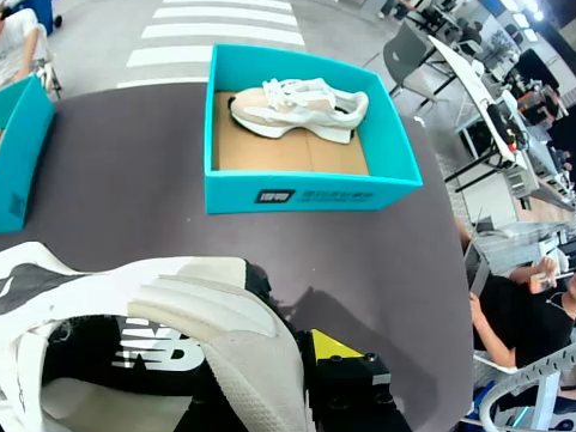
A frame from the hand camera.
Prompt: Camera distance of pixel [411, 70]? Don't use digits.
Response: One hundred twenty-six centimetres

Prompt: pixel [196, 66] or pixel [308, 274] nearer to camera
Response: Pixel [308, 274]

Prompt: For this photo, is pixel [222, 198] or pixel [259, 81] closer to the camera?
Response: Pixel [222, 198]

Prompt: Guess how far pixel [347, 113] is from the lens. Don't use digits.
Response: Fifty-four centimetres

Prompt: Tell me how far into the scene pixel [452, 115] sits, measured from the camera. Don't use digits.
Response: Two hundred forty-five centimetres

Prompt: Determine the distance from pixel [259, 81] to pixel [308, 274]. Don't use digits.
Response: Forty-two centimetres

